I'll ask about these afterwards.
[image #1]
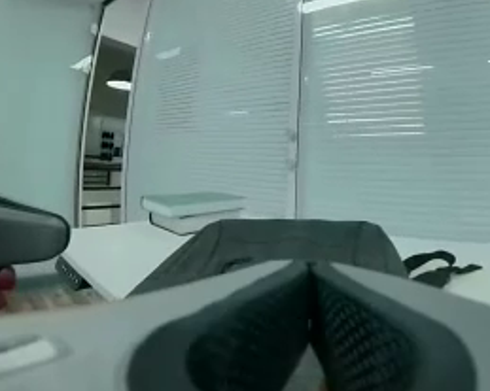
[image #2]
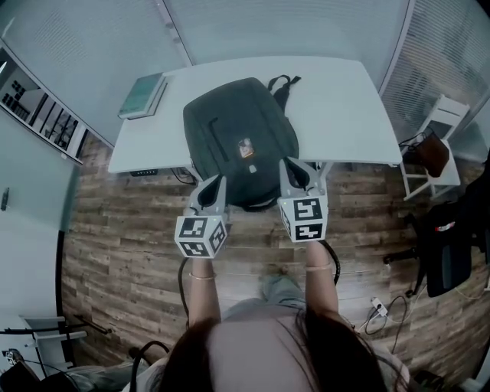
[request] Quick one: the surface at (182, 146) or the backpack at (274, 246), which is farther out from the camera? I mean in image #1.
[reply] It would be the surface at (182, 146).
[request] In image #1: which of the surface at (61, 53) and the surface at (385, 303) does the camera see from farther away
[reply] It's the surface at (61, 53).
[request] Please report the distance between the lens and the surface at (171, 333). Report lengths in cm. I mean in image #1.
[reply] I'd say 6.8 centimeters.
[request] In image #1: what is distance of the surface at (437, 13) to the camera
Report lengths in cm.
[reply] 56.7 centimeters, roughly.
